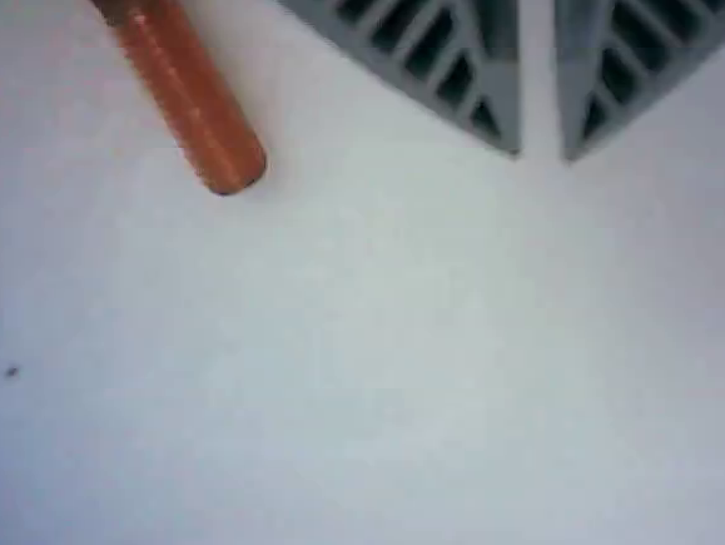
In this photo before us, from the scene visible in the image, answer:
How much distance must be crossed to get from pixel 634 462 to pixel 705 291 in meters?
0.063

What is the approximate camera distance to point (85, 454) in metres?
0.193

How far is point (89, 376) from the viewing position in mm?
207

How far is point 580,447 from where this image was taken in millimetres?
167

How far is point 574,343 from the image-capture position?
0.600 feet

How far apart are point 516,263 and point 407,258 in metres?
0.039

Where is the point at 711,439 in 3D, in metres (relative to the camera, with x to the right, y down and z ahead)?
(0.100, 0.048, 0.162)

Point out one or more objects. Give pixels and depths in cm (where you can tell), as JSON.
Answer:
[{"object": "white paper", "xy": [401, 381], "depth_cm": 18.6}, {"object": "bare bolt", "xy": [188, 93]}]

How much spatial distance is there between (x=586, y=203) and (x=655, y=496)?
0.329 feet

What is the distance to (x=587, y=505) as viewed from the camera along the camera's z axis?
159 millimetres

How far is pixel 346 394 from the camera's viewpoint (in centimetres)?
18.8

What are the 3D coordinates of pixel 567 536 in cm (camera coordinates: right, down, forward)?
(5.6, 7.2, 15.6)

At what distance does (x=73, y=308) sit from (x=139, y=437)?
0.065 meters

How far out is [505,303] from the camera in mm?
194

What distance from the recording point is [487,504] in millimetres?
163
